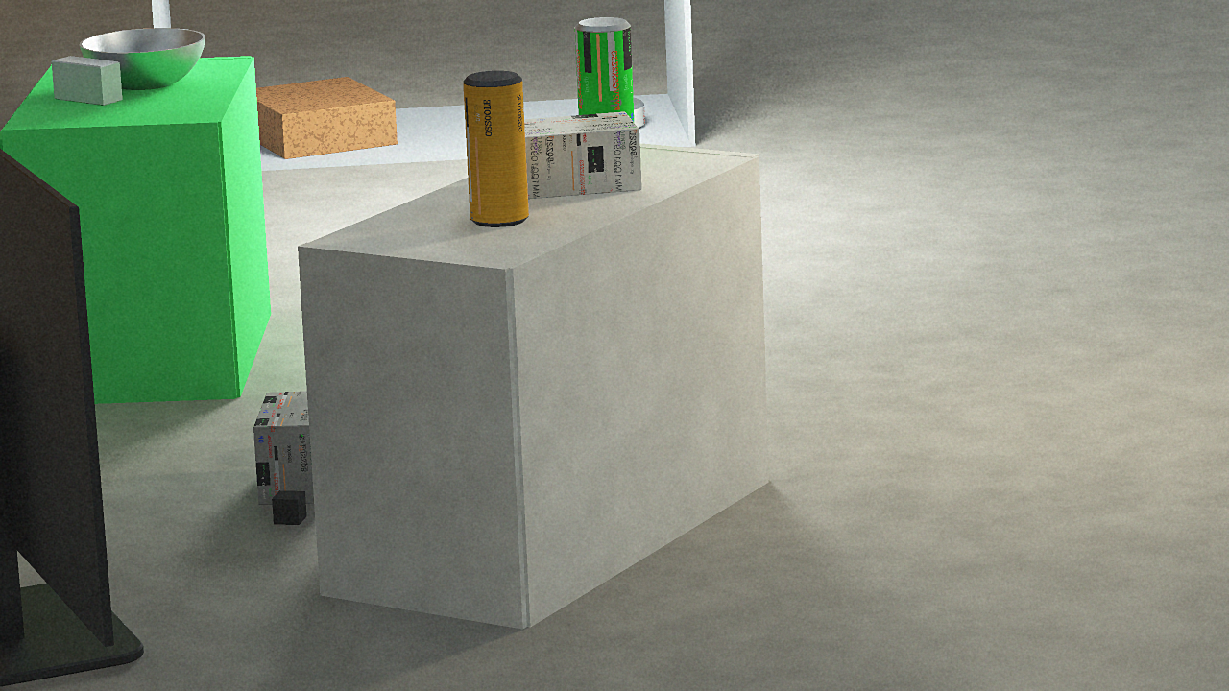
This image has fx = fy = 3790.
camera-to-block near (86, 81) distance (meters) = 4.1
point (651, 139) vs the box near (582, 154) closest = box near (582, 154)
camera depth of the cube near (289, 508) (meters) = 3.6
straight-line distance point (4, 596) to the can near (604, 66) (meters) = 0.8
